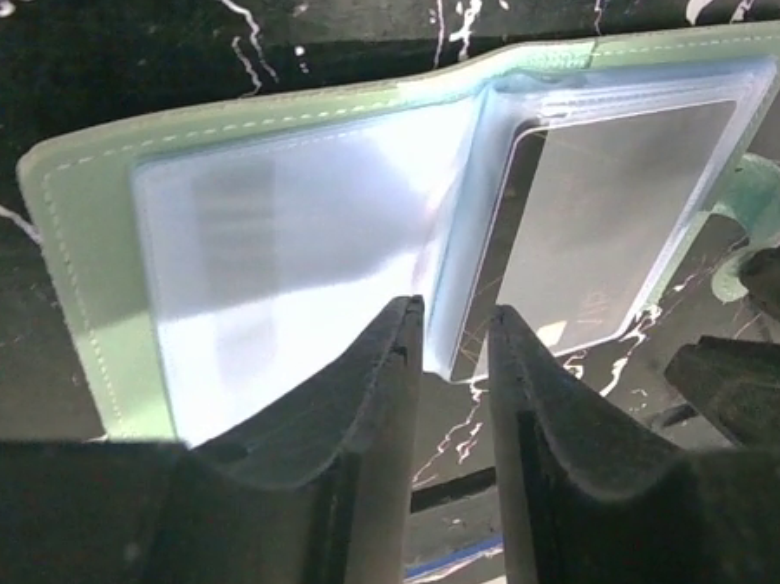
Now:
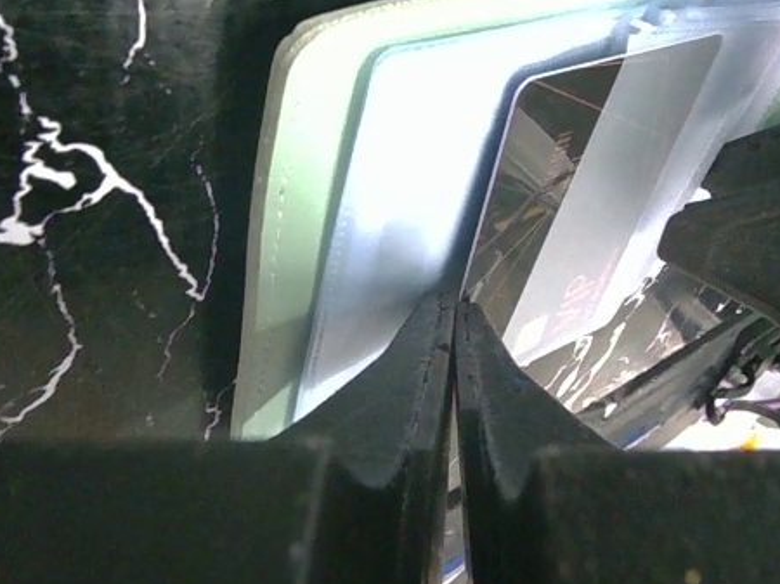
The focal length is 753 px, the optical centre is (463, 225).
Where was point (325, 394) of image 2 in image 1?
[230, 383]
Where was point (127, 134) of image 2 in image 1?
out of view
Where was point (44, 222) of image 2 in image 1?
out of view
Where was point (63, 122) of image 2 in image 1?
out of view
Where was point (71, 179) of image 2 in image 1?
out of view
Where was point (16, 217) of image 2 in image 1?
out of view
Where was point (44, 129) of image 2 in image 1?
out of view
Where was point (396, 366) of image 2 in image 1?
on the gripper
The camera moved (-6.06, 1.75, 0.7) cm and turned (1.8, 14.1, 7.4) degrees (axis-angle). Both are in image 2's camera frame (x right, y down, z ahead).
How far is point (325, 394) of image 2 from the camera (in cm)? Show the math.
In image 1: (230, 383)
Lens distortion: small
Without the rotation = (230, 383) rotated by (-1.8, -14.1, -7.4) degrees = (31, 473)
Parallax in x = 31 − 325 = -294 px
Pixels from centre = 31 − 463 = -432 px
Depth = (focal length × move right − pixels from centre × move ahead) ÷ parallax = (753 × (-6.06) − (-432) × 0.7) ÷ (-294) = (-4563.18 − (-302.4)) ÷ (-294) = -4260.78 ÷ (-294) = 14.5 cm
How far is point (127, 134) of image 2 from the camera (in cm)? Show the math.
In image 1: out of view, so can't triangulate
Depth by eye ≈ 8.8 cm
